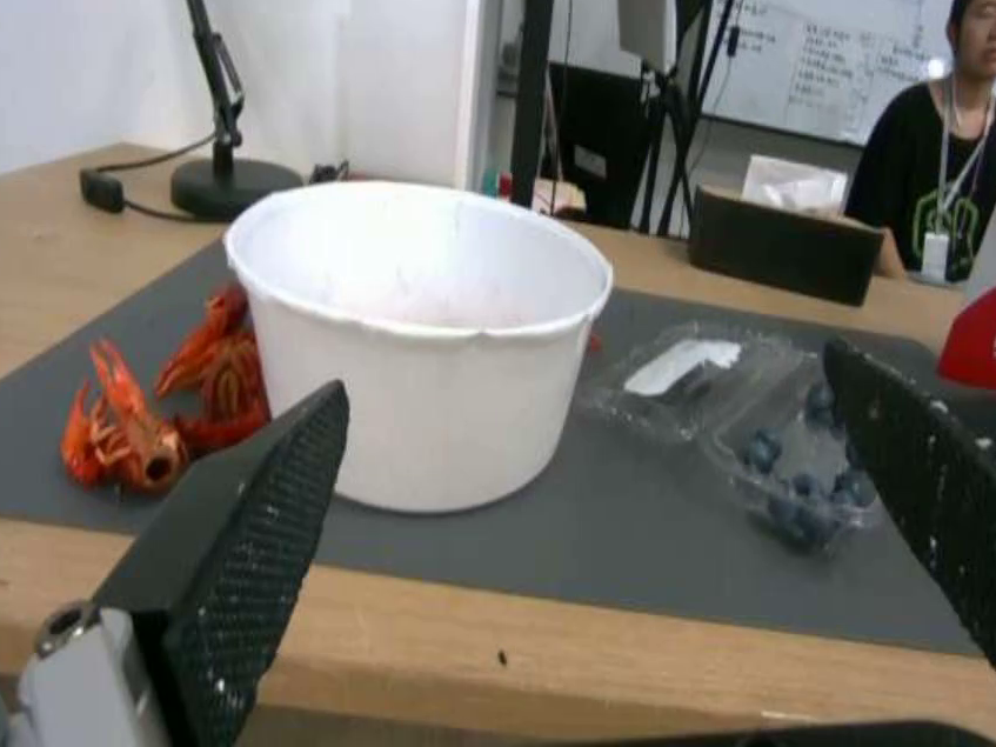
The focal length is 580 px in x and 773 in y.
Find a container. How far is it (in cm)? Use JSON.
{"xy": [450, 304], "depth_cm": 45.6}
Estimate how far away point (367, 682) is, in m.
0.235
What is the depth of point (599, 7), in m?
2.495
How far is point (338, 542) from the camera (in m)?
0.284
